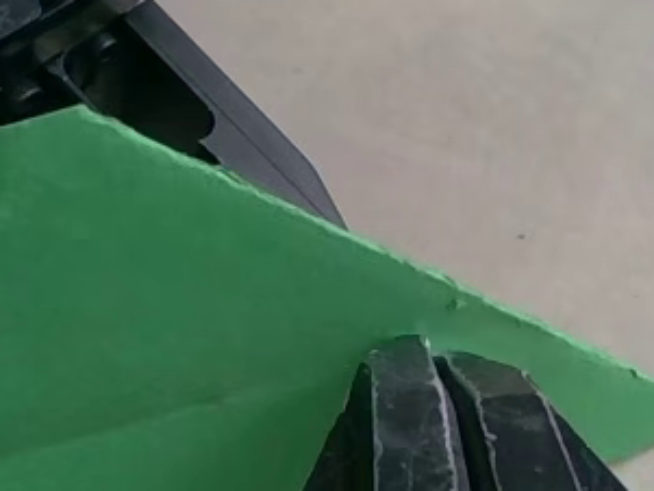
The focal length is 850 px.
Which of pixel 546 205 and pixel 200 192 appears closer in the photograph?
pixel 200 192

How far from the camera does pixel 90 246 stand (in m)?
0.089

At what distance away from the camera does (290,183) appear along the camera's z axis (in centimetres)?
12.9

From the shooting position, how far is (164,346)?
96mm

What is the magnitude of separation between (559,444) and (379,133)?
0.111 metres

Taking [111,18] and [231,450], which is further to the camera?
[111,18]

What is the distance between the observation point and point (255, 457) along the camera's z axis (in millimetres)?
103

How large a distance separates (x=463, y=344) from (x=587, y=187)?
6.7cm

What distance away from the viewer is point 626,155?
0.161 metres

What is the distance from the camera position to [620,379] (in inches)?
4.46

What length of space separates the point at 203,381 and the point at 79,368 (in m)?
0.014

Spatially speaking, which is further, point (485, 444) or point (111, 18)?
point (111, 18)

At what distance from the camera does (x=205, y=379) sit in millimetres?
98

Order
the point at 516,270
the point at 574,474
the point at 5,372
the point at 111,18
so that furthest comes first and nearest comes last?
the point at 516,270 > the point at 111,18 > the point at 5,372 > the point at 574,474

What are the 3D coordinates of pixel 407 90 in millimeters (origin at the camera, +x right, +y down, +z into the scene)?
(17, -33, 183)

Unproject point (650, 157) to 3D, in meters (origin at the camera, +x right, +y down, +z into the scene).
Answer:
(0.062, -0.017, 0.160)

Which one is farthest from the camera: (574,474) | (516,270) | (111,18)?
(516,270)

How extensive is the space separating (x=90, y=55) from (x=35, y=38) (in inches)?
0.63

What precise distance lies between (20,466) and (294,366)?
0.033m

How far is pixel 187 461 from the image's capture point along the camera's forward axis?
0.101m

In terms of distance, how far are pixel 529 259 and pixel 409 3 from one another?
0.257 feet

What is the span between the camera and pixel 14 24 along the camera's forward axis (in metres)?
0.103

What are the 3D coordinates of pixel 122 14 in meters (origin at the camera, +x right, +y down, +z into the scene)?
(-0.029, -0.033, 0.124)
